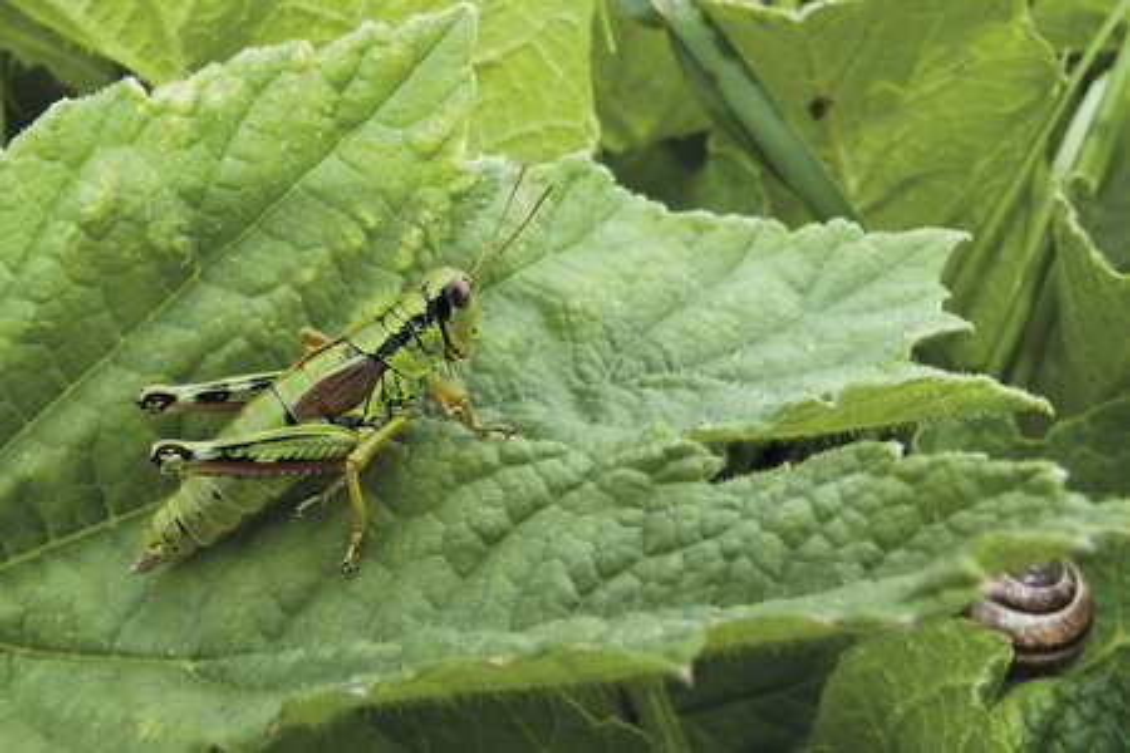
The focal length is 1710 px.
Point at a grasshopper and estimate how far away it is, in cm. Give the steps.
Position in the image: (317, 410)
Endpoints: (131, 566), (548, 194)
Apparent span = √((548 - 131)² + (566 - 194)²) = 559 px
True span ≈ 3.7 cm
Distance = focal length · true span / apparent span = 1710 · 3.7 / 559 = 11.3 cm
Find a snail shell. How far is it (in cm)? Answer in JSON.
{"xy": [1038, 611], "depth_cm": 12.9}
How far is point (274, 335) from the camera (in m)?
0.11
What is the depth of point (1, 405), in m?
0.11
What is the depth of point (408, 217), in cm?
10.9
